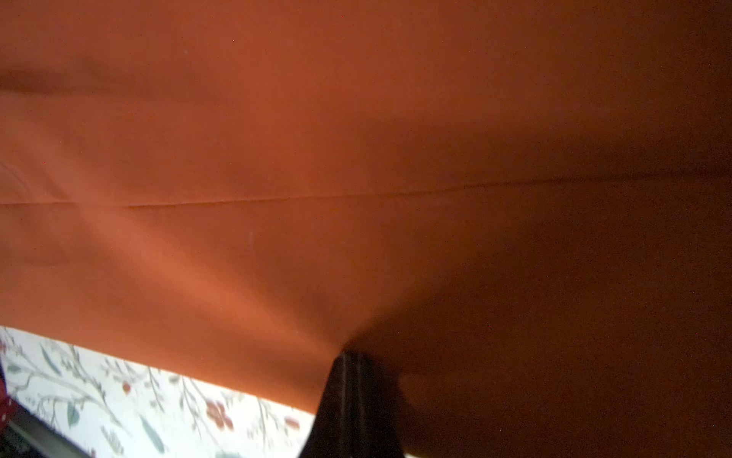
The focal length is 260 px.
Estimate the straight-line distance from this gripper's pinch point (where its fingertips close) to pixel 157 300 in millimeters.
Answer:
101

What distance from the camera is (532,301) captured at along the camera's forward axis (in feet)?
0.249

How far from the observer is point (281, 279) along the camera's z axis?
97 millimetres

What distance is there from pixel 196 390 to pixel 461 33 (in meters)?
0.193

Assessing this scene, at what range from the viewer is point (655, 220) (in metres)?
0.061

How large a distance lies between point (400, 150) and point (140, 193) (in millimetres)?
101

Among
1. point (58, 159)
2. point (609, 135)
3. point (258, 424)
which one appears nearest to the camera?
point (609, 135)

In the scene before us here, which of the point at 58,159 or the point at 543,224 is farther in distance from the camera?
the point at 58,159

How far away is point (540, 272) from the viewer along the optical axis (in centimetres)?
7.3

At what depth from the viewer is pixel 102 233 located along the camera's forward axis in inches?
4.53

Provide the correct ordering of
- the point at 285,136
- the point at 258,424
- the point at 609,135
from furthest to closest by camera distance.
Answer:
the point at 258,424, the point at 285,136, the point at 609,135

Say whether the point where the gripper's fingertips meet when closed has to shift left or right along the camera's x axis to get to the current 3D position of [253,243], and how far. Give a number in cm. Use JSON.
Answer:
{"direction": "left", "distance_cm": 3.8}

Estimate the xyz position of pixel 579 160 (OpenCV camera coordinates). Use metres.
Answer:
(0.056, -0.015, 0.064)

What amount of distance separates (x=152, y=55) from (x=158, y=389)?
17.2 cm

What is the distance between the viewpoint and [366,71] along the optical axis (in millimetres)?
72

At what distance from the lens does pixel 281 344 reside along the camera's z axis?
108 mm

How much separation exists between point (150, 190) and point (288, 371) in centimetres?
8.8

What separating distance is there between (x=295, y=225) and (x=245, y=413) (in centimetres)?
10.9

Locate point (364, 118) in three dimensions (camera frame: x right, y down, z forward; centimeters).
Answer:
(0.2, -2.9, 7.6)

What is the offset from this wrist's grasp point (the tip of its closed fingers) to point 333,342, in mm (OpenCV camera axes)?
(-9, -9, 4)

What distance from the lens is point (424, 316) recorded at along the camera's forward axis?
3.44 inches

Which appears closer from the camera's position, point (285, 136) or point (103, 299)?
point (285, 136)

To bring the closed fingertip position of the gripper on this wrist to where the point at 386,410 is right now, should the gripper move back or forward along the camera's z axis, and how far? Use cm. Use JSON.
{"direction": "back", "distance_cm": 2.8}

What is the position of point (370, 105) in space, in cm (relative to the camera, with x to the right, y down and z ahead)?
(0.4, -3.2, 7.4)

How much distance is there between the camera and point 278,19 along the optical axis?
0.243ft

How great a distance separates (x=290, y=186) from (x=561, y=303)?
8.8 cm

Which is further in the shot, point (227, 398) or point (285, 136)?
point (227, 398)
